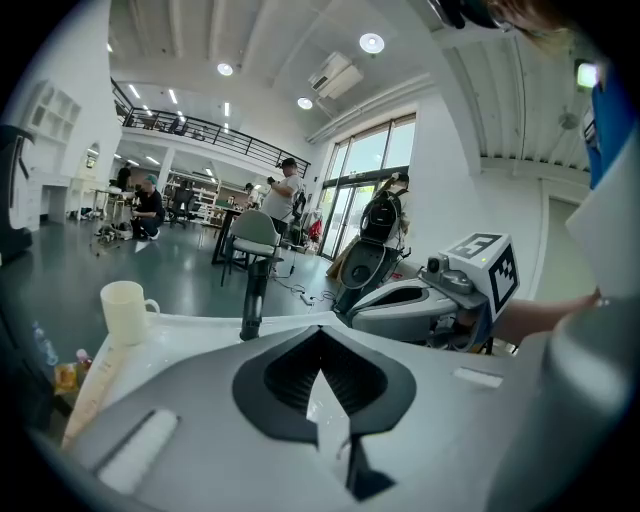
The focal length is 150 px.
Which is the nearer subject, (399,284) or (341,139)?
(399,284)

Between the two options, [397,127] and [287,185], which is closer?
[287,185]

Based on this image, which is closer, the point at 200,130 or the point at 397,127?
the point at 397,127

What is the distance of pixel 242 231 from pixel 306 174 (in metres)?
5.826

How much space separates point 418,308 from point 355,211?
4.249m

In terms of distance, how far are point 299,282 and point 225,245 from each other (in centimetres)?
130.9

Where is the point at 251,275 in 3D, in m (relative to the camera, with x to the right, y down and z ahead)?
(-0.135, 0.048, 0.287)

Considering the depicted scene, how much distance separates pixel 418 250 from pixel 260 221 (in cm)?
242.9

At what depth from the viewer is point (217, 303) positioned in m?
1.065

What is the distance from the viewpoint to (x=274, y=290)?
1655 mm

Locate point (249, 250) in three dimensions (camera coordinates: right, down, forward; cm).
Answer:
(-68.5, -1.2, 142.1)

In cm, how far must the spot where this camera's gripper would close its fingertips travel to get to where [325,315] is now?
42.1

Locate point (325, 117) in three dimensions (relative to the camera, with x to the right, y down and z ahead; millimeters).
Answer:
(277, -5394, 4875)

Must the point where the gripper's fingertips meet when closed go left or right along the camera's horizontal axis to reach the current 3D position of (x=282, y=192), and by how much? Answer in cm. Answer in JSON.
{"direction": "left", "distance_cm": 47.2}

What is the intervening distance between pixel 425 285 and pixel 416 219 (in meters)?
2.774

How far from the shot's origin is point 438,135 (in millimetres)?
1996

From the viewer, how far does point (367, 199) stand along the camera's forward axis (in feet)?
12.448

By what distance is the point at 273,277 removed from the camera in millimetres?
2006

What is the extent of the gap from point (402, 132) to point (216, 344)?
4894mm

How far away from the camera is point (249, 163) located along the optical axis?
4.809 meters

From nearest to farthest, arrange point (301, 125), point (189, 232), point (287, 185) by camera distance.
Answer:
point (287, 185), point (189, 232), point (301, 125)

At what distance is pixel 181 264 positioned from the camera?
1.412m

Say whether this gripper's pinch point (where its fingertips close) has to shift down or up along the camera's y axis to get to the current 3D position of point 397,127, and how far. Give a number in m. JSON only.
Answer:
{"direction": "up", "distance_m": 3.421}

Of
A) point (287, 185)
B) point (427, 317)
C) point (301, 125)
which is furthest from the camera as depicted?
point (301, 125)

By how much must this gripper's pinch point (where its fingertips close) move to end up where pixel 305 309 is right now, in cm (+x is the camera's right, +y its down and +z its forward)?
(-13.9, 52.5, 134.0)

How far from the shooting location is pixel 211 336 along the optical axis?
10.35 inches

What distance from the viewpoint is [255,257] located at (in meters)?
2.372
